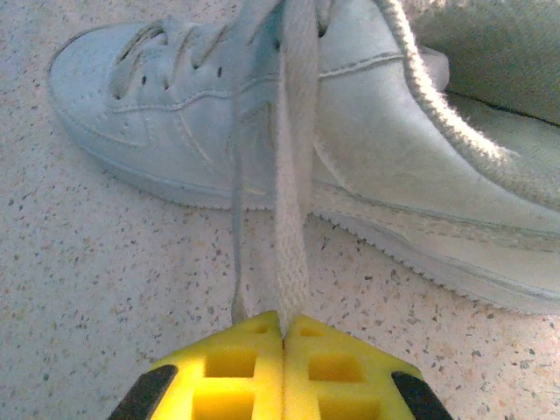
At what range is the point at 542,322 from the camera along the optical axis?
0.141m

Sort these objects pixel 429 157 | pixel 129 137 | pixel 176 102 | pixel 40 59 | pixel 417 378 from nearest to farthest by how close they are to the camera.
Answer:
pixel 417 378 < pixel 429 157 < pixel 176 102 < pixel 129 137 < pixel 40 59

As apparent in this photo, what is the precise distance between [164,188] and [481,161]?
14.3 cm

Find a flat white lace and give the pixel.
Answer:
(293, 192)

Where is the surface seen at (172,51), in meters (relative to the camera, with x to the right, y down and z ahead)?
(-0.042, -0.061, 0.131)

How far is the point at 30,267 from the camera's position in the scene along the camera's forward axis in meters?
0.192

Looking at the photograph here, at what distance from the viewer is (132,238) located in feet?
0.616

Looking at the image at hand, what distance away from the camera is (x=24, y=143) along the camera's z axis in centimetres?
22.7

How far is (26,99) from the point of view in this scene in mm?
242

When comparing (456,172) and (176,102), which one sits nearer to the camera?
(456,172)

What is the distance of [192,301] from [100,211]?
0.266ft

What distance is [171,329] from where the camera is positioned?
0.167 m

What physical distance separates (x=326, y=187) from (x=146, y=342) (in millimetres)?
122

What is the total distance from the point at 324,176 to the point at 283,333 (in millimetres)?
50

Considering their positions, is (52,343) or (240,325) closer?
(240,325)

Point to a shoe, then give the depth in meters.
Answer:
(175, 114), 0.136 meters

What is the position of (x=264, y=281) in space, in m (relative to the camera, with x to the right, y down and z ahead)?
(-0.007, 0.035, 0.167)

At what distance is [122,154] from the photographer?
0.547 feet

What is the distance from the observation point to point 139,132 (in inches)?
5.91
